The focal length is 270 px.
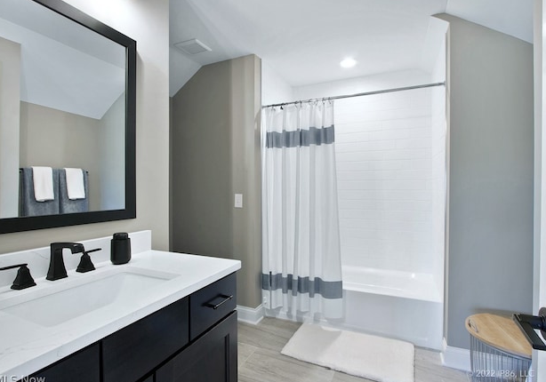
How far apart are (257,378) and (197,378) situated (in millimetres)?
965

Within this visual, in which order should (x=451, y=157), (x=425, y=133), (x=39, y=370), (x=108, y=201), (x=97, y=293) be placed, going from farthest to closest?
(x=425, y=133) → (x=451, y=157) → (x=108, y=201) → (x=97, y=293) → (x=39, y=370)

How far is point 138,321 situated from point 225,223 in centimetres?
184

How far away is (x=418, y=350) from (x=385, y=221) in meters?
1.27

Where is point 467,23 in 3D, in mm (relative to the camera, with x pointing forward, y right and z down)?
(1803, 1292, -1114)

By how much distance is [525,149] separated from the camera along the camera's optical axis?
1.70m

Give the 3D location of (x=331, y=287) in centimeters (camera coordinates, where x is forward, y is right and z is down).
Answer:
(232, 49, 82)

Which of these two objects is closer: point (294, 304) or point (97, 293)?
point (97, 293)

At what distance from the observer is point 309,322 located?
2.51m

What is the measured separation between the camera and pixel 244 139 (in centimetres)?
253

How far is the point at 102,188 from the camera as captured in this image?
1311 millimetres

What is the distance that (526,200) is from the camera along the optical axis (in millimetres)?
1708

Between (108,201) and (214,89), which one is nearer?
(108,201)

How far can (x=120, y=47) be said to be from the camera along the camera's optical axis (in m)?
1.39

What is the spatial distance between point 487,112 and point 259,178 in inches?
69.9

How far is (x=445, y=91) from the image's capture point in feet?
6.71

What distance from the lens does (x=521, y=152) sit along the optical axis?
171 centimetres

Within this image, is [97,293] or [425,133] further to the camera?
[425,133]

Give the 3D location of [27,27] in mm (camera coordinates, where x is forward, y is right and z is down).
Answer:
(1062, -947, -632)

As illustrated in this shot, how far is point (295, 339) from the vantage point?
7.35 feet

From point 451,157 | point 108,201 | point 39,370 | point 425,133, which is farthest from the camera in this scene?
point 425,133

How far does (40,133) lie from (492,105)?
2.46m

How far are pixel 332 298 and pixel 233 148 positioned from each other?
5.25ft
